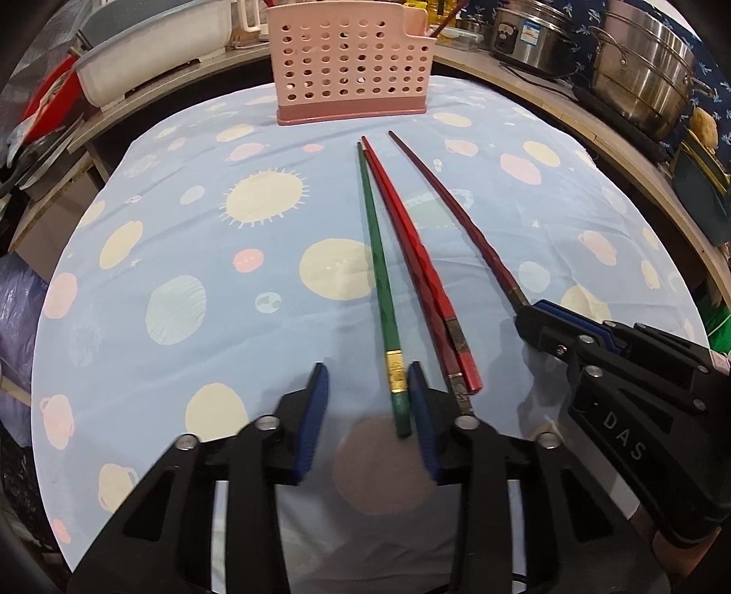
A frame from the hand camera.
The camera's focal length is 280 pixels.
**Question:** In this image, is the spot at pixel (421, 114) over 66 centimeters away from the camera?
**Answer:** Nope.

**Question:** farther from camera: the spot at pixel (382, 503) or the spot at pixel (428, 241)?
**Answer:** the spot at pixel (428, 241)

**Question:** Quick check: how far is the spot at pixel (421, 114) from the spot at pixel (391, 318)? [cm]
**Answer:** I'd say 28.2 centimeters.

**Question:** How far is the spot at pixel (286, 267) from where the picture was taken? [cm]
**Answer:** Roughly 15.9 centimeters.

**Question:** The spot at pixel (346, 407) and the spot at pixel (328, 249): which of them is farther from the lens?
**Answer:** That's the spot at pixel (328, 249).

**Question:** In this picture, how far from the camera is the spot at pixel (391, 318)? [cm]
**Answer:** Its depth is about 14.0 centimeters.

